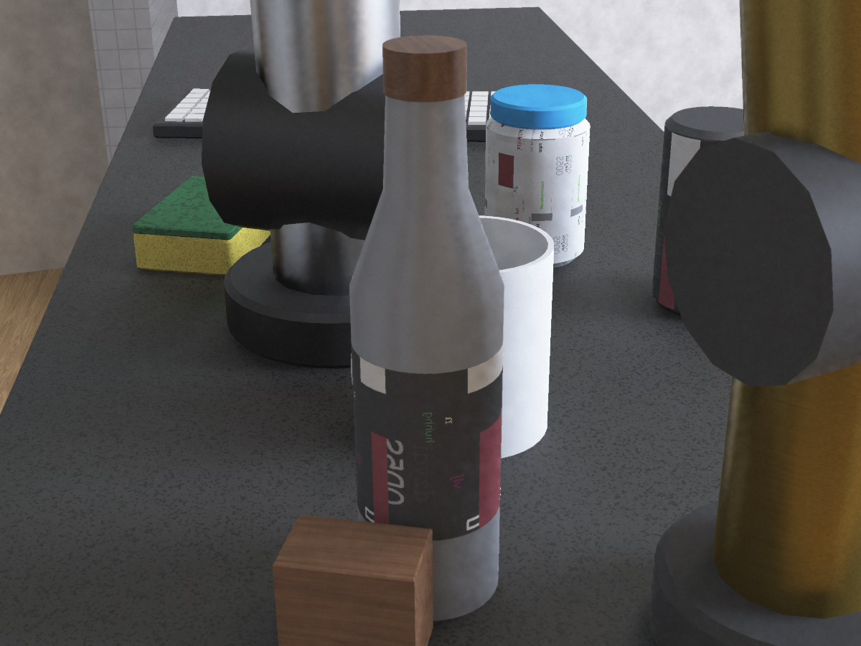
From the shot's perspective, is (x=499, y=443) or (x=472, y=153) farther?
(x=472, y=153)

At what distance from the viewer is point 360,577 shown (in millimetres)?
449

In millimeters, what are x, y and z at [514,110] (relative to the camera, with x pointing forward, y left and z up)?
(795, -55, 139)

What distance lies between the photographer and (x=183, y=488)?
23.32 inches

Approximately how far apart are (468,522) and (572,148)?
1.258 feet

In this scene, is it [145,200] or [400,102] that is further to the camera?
[145,200]

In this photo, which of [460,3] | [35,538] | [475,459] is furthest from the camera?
[460,3]

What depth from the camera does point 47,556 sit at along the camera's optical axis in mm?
543

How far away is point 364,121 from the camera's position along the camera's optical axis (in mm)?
658

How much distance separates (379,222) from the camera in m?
0.45

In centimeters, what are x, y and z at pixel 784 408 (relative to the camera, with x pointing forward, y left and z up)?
(41.8, -12.2, -2.9)

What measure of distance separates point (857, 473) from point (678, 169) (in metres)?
0.34

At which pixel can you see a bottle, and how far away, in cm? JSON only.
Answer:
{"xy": [430, 333], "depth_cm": 44.5}

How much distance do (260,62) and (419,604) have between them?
0.35 meters

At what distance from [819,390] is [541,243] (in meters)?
0.23

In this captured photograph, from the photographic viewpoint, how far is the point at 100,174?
119.69 inches

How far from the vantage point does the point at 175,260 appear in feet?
2.74

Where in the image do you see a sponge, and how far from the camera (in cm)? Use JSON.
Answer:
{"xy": [191, 235], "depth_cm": 82.4}

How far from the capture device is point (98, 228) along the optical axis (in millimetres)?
920
